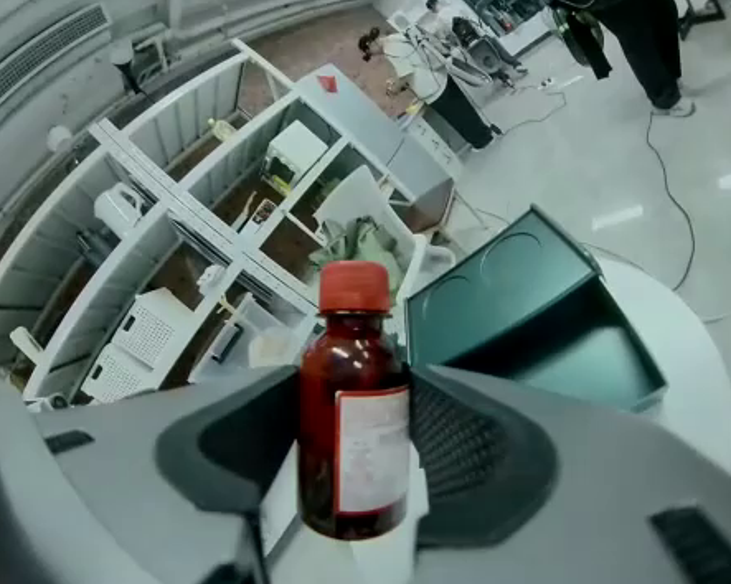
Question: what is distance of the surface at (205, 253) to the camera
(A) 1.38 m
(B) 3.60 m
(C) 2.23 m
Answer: A

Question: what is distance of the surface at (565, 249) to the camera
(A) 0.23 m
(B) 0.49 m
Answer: A

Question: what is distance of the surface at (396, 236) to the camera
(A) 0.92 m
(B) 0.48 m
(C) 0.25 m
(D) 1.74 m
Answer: A

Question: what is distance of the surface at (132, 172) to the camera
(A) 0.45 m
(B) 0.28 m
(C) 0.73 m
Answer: C

